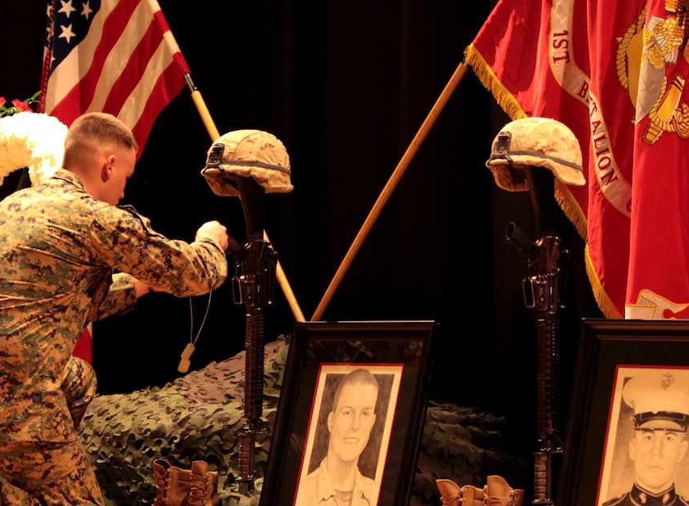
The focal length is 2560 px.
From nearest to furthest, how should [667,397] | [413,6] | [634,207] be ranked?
1. [667,397]
2. [634,207]
3. [413,6]

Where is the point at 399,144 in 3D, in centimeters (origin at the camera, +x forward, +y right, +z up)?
(980, 21, 41)

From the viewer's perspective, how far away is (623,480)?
18.1ft

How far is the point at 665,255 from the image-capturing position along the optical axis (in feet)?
21.3

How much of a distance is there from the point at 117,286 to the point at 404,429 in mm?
886

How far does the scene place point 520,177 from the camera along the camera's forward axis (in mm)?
6475

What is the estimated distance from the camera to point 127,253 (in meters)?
6.12

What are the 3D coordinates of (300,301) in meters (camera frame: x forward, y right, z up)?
(10.23, -0.18, -0.19)

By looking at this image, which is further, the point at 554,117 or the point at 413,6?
the point at 413,6

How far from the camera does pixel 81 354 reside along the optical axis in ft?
30.4

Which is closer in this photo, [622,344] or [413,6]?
[622,344]

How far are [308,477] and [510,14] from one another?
1.79 meters

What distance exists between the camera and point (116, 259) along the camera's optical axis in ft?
20.2

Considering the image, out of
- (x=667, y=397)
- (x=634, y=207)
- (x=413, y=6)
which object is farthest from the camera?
(x=413, y=6)

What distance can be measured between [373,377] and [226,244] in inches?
20.5

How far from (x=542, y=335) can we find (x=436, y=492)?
3.51 feet

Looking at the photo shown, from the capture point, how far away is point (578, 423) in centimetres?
574

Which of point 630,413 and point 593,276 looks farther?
point 593,276

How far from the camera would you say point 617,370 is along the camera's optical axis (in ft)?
18.9

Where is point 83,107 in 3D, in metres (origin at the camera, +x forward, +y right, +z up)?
(9.69, -0.99, 0.55)

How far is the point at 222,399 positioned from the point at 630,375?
3.43 meters

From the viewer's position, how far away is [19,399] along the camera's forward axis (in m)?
6.05

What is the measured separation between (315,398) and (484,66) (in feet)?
4.73
